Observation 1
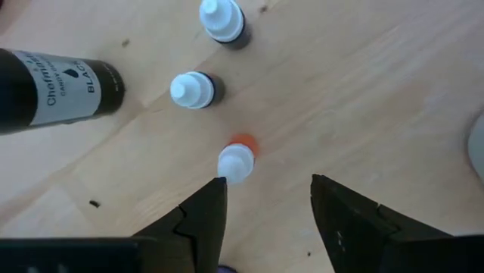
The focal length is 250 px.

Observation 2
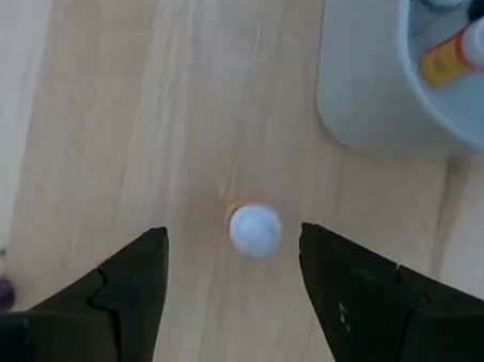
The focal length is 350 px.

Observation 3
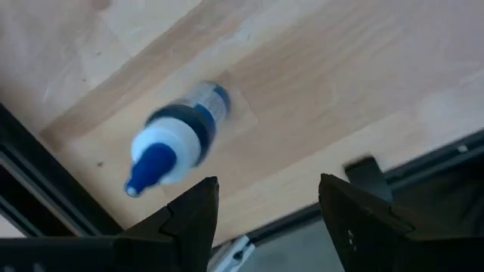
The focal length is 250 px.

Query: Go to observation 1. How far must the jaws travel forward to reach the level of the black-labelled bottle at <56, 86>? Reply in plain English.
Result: The black-labelled bottle at <56, 86>: 1.0 centimetres.
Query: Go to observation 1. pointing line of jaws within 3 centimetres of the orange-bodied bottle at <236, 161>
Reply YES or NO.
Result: YES
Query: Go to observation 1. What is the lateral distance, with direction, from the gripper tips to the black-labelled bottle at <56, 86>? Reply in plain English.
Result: About 9.2 centimetres left.
